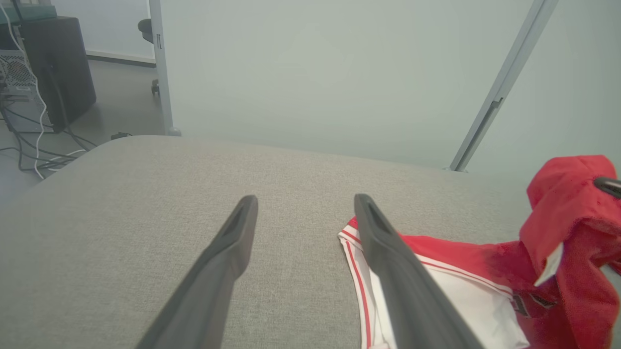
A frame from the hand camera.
Which one is farther, camera-wise: the garment at (x=469, y=293) or the point at (x=235, y=306)? Answer in a sentence. Answer: Of the garment at (x=469, y=293) and the point at (x=235, y=306), the more distant from the viewpoint is the garment at (x=469, y=293).
Based on this photo, what's the distance between the point at (x=494, y=217) and the garment at (x=469, y=293)? Answer in a sentence. Answer: The actual distance between the point at (x=494, y=217) and the garment at (x=469, y=293) is close to 206 mm.
Looking at this photo, is the point at (x=494, y=217) or the point at (x=460, y=238) farther from where the picture was taken? Answer in a sentence. Answer: Of the point at (x=494, y=217) and the point at (x=460, y=238), the more remote from the camera is the point at (x=494, y=217).
Say whether the point at (x=56, y=273) sits closer to the lens than the point at (x=137, y=64) does. Write 1 for yes and 0 for no. Answer: 1
Looking at this photo, what's the depth of the point at (x=130, y=63)? Answer in a sentence. Answer: Seen from the camera, the point at (x=130, y=63) lies at a depth of 2569 mm.
The point at (x=143, y=127) to the point at (x=56, y=273), how far? Answer in a sentence. Answer: The 3D distance between the point at (x=143, y=127) and the point at (x=56, y=273) comes to 1583 mm.
